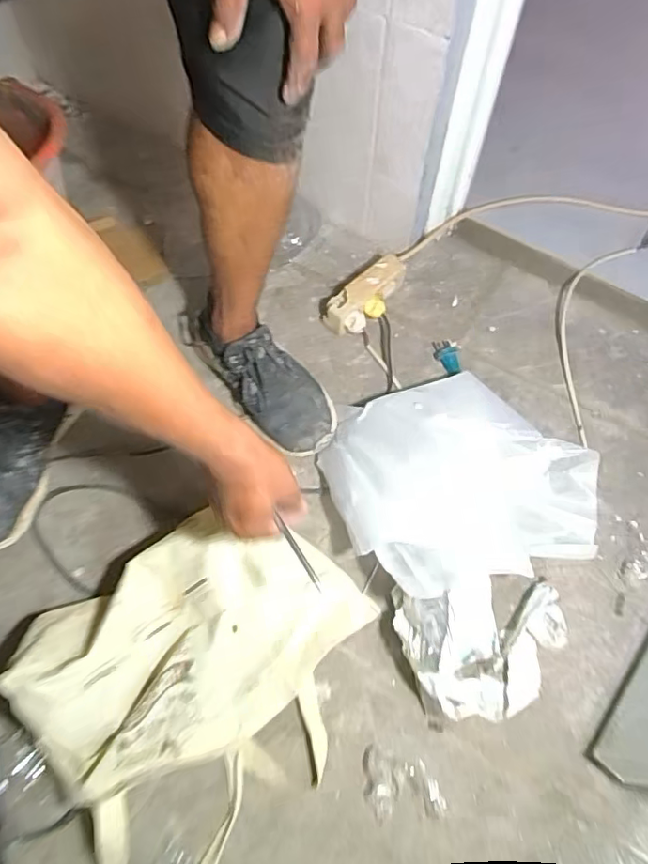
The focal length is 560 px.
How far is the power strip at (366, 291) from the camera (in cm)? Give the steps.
Edge pixels: (395, 255), (332, 331)
Physical size ≈ 16.1 cm
Apparent size = √((395 - 332)² + (331 - 255)²) = 99 px
Depth = focal length × physical size / apparent size = 560 × 16.1 / 99 = 91.1 cm
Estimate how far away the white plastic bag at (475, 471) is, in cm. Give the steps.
Edge pixels: (317, 462), (599, 462)
Physical size ≈ 37.1 cm
Apparent size = 599 - 317 = 282 px
Depth = focal length × physical size / apparent size = 560 × 37.1 / 282 = 73.7 cm
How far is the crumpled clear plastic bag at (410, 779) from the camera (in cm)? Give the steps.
Edge pixels: (364, 797), (445, 798)
Physical size ≈ 8.6 cm
Apparent size = √((445 - 364)² + (798 - 797)²) = 81 px
Depth = focal length × physical size / apparent size = 560 × 8.6 / 81 = 59.5 cm
